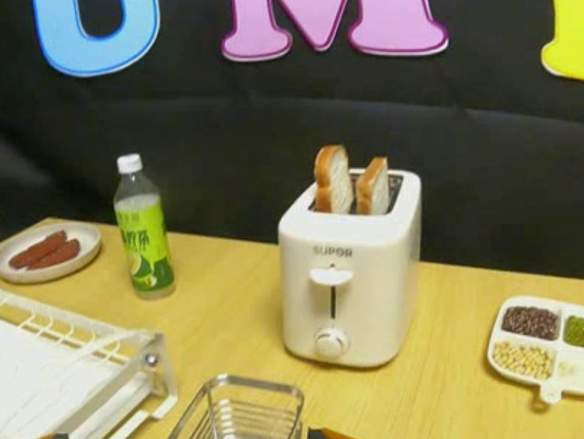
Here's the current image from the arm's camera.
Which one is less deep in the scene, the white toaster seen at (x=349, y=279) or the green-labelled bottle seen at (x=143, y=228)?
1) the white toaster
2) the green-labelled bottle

1

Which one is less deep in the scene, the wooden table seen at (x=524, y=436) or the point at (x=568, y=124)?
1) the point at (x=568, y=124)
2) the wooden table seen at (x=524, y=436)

2

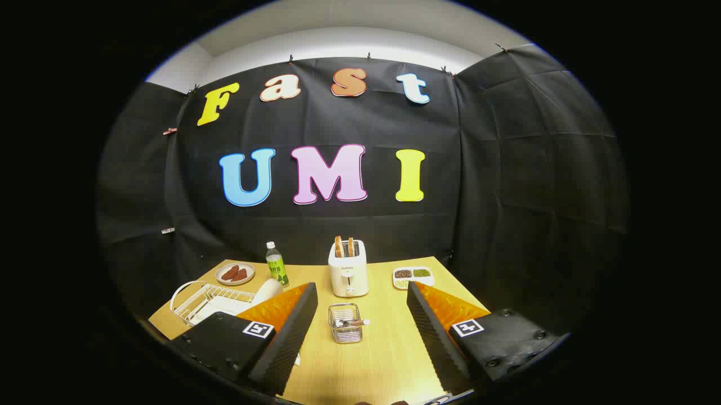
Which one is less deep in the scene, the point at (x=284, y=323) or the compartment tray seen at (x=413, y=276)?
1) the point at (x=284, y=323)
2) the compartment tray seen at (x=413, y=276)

1

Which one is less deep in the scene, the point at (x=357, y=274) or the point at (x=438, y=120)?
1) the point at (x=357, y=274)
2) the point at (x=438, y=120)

1

